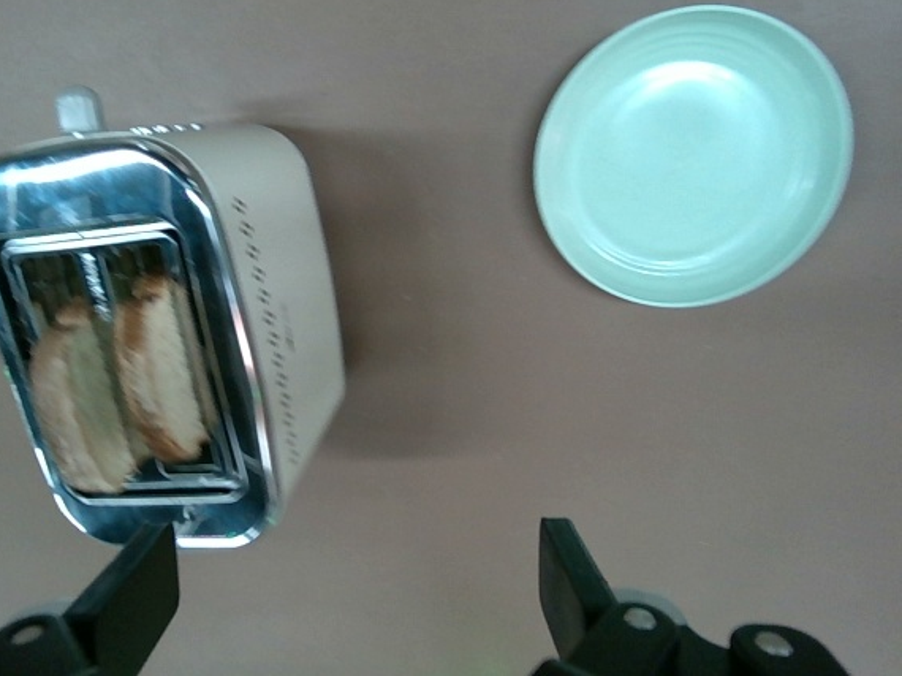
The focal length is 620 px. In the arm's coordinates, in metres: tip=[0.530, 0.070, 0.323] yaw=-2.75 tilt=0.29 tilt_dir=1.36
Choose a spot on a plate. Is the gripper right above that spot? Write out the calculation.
Plate: pixel (692, 157)
Spot straight below the gripper: (457, 246)
Offset right in the picture ≈ 0.163 m
Offset up in the picture ≈ 0.068 m
Picture right, in the arm's axes = (cos(yaw), sin(yaw)) = (cos(-2.75), sin(-2.75)) = (-0.924, -0.382)
Picture up, in the arm's axes = (-sin(yaw), cos(yaw)) = (0.382, -0.924)
Move = offset right * picture right + offset up * picture up = 0.163 * (-0.924, -0.382) + 0.068 * (0.382, -0.924) = (-0.125, -0.125) m
Goal = tip + move = (0.530, 0.070) + (-0.125, -0.125) = (0.405, -0.055) m
Distance to move = sqrt((-0.125)^2 + (-0.125)^2) = 0.177 m
Lined up (within 0.02 m)? 0.177 >= 0.02, so no
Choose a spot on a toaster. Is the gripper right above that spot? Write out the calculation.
Toaster: pixel (151, 260)
Spot straight below the gripper: (457, 246)
Offset right in the picture ≈ -0.147 m
Offset up in the picture ≈ 0.032 m (measured in the arm's xy plane; from this camera angle, the point appears below the landing spot)
Picture right, in the arm's axes = (cos(yaw), sin(yaw)) = (cos(-2.75), sin(-2.75)) = (-0.924, -0.382)
Picture up, in the arm's axes = (-sin(yaw), cos(yaw)) = (0.382, -0.924)
Move = offset right * picture right + offset up * picture up = -0.147 * (-0.924, -0.382) + 0.032 * (0.382, -0.924) = (0.148, 0.027) m
Goal = tip + move = (0.530, 0.070) + (0.148, 0.027) = (0.678, 0.097) m
Distance to move = sqrt(0.148^2 + 0.027^2) = 0.150 m
Lined up (within 0.02 m)? 0.150 >= 0.02, so no
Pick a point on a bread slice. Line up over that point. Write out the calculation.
Bread slice: pixel (70, 379)
Spot straight below the gripper: (457, 246)
Offset right in the picture ≈ -0.178 m
Offset up in the picture ≈ -0.020 m
Picture right, in the arm's axes = (cos(yaw), sin(yaw)) = (cos(-2.75), sin(-2.75)) = (-0.924, -0.382)
Picture up, in the arm's axes = (-sin(yaw), cos(yaw)) = (0.382, -0.924)
Move = offset right * picture right + offset up * picture up = -0.178 * (-0.924, -0.382) + (-0.020) * (0.382, -0.924) = (0.157, 0.086) m
Goal = tip + move = (0.530, 0.070) + (0.157, 0.086) = (0.687, 0.156) m
Distance to move = sqrt(0.157^2 + 0.086^2) = 0.179 m
Lined up before moving (within 0.02 m)? 0.179 >= 0.02, so no
